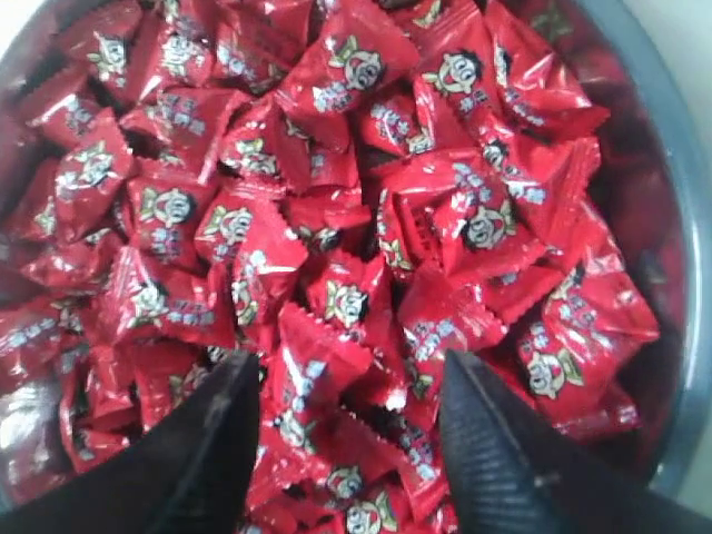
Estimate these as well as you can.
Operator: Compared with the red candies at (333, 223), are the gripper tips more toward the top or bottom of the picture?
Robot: bottom
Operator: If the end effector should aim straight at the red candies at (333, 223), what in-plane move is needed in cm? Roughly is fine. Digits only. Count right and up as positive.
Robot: [-1, 2]
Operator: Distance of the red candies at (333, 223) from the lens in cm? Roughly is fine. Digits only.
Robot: 17
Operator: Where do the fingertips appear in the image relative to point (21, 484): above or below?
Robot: above
